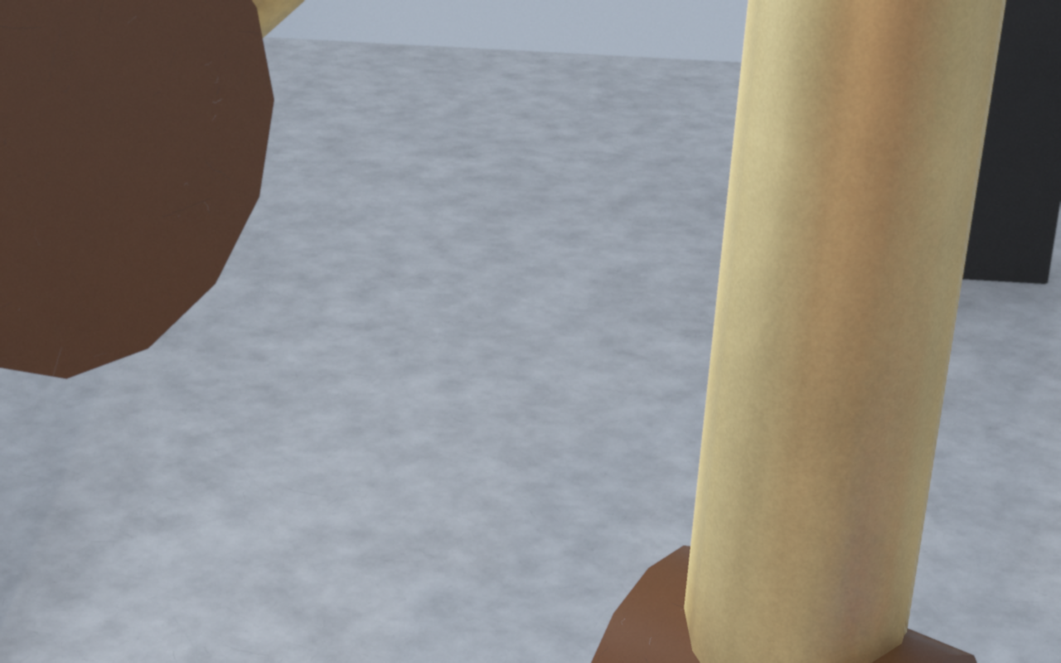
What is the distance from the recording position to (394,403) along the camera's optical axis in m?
2.861

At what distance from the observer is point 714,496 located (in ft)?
1.179

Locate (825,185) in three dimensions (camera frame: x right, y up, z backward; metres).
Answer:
(0.051, 0.025, -0.324)

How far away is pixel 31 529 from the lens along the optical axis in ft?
8.095

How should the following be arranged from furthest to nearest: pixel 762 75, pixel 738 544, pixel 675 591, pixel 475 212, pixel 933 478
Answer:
pixel 475 212 > pixel 933 478 > pixel 675 591 > pixel 738 544 > pixel 762 75

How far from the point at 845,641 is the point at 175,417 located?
250.5 cm

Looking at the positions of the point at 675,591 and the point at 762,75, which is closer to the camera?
the point at 762,75

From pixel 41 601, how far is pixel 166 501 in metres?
0.284

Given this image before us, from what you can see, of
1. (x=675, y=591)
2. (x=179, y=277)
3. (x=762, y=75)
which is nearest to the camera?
(x=179, y=277)

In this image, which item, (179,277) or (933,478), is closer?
(179,277)

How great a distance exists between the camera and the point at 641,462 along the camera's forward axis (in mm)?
2708

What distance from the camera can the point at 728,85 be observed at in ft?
14.996

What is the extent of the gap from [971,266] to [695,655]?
3142 mm

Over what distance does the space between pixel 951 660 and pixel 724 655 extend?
0.045 metres

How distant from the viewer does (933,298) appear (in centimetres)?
33.6

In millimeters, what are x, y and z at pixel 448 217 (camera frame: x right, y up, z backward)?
(-159, 222, -3633)

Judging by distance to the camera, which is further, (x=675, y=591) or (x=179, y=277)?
(x=675, y=591)

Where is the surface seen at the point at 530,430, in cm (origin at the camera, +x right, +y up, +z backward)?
(-0.1, -14.8, -279.2)

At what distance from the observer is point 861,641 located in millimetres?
358

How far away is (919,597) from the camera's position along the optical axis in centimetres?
239.1

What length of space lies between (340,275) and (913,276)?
303.3 cm

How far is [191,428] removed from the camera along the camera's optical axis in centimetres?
275.6

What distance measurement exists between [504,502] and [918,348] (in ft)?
7.418
